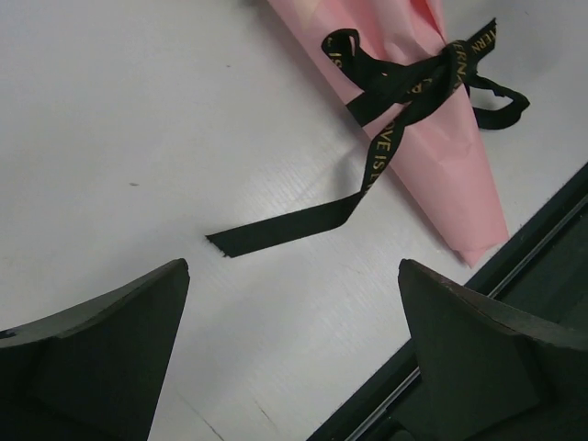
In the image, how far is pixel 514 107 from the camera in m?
0.337

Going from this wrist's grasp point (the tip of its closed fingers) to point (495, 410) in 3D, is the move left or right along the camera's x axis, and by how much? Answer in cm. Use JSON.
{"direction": "right", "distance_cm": 4.5}

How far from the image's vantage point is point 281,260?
1.051 ft

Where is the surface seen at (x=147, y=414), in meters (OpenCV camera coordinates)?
(-0.046, 0.058, 0.110)

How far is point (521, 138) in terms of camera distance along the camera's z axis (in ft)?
1.221

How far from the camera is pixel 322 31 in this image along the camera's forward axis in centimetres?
27.8

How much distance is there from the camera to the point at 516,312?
0.291 feet

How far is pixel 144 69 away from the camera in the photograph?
0.306 meters

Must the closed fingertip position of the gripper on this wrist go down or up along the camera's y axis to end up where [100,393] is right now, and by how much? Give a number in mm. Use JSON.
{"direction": "down", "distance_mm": 23}

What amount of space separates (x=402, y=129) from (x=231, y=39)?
17.3 centimetres

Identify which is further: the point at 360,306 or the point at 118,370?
the point at 360,306

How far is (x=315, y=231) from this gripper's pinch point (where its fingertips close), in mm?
179

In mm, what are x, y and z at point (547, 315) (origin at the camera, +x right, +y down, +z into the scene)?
(261, 93, 370)

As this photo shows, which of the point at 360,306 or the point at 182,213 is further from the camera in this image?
the point at 360,306

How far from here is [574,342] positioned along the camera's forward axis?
0.066 metres

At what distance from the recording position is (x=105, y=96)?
300 millimetres

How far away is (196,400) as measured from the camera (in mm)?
303

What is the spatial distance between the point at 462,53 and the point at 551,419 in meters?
0.282

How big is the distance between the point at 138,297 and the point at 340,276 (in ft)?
0.798

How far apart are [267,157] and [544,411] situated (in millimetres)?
283

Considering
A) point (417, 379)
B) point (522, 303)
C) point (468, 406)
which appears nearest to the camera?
point (468, 406)

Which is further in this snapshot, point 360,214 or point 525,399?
point 360,214

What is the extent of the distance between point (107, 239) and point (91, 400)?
24.3 centimetres

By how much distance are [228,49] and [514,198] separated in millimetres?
317

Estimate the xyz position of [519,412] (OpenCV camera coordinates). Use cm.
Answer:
(4.4, 3.6, 6.9)

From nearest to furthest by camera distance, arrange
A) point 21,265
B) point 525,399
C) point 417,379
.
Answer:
point 525,399 < point 21,265 < point 417,379

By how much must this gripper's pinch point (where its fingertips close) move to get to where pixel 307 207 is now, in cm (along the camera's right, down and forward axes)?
(1.2, -3.4, 17.7)
